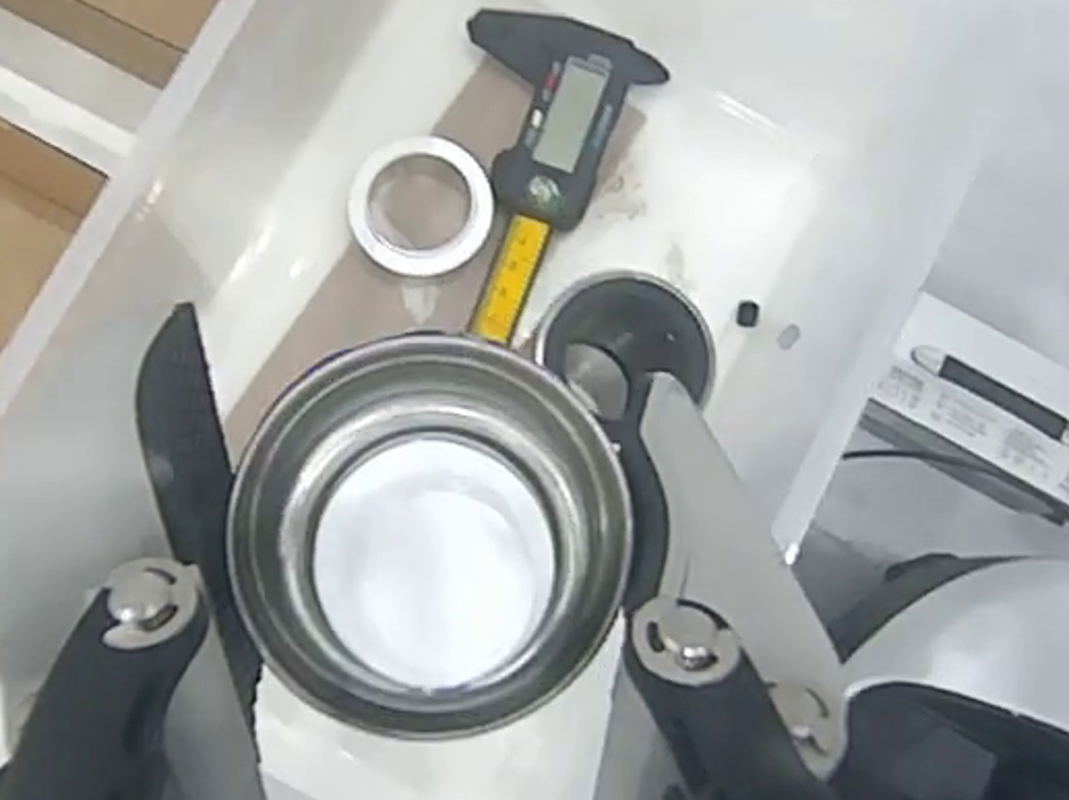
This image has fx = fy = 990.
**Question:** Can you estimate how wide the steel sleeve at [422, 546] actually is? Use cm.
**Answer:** 4.4 centimeters

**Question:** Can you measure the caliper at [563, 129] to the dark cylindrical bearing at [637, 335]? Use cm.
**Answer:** 8.9 centimeters

